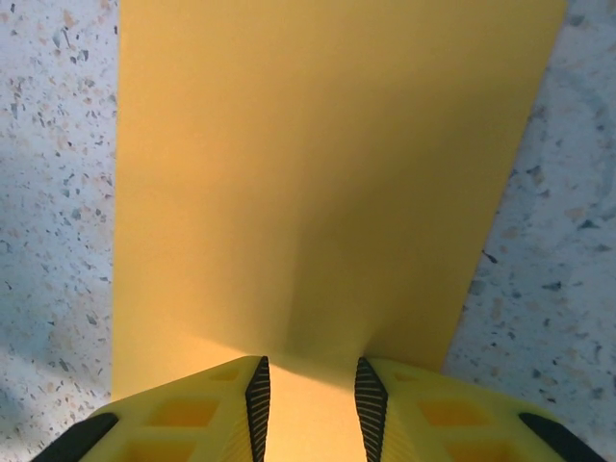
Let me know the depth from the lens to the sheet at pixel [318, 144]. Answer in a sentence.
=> The distance between the lens and the sheet at pixel [318, 144] is 8.3 cm.
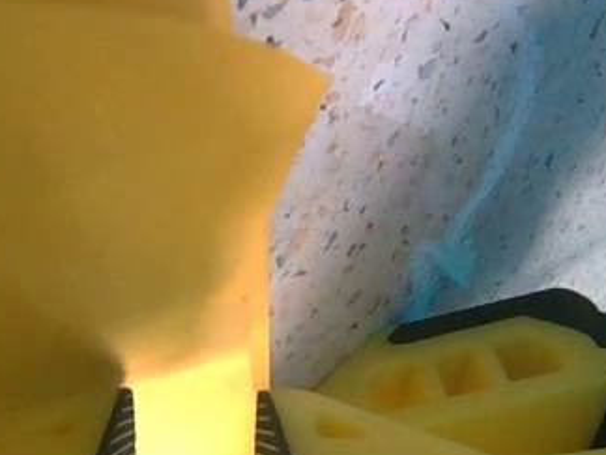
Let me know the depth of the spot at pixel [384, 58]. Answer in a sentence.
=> The distance between the lens and the spot at pixel [384, 58] is 10.4 cm.
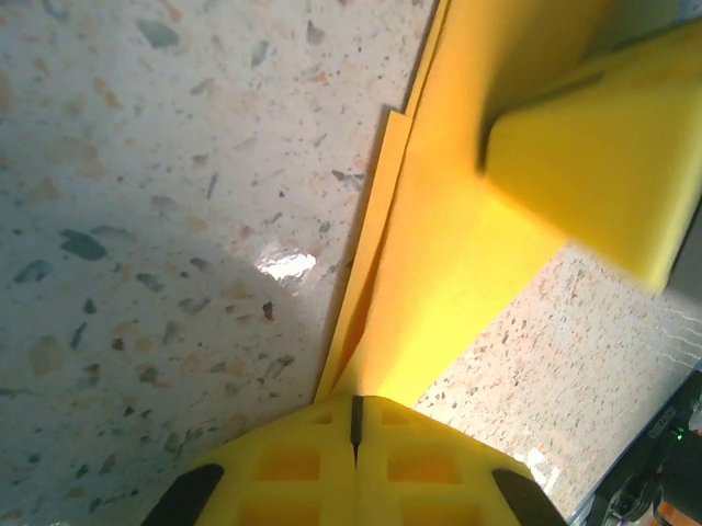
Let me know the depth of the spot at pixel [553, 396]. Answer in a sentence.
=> The distance between the lens and the spot at pixel [553, 396] is 17.6 cm.
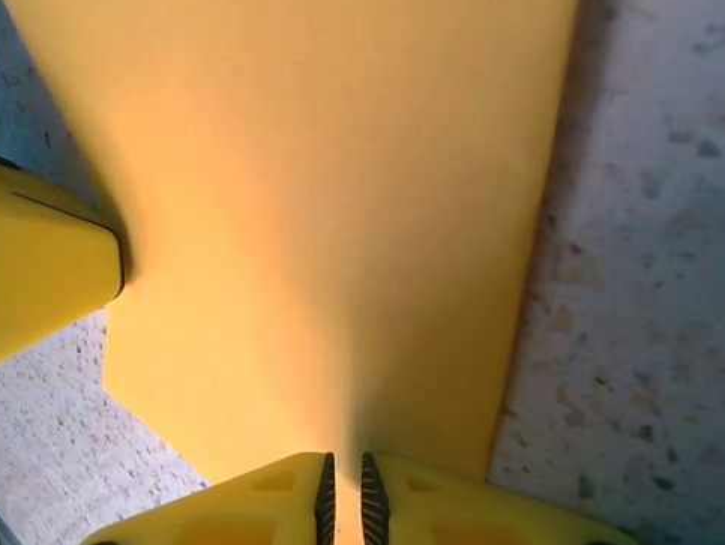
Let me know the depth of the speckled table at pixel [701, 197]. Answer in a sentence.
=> The distance between the lens and the speckled table at pixel [701, 197] is 5.2 cm.
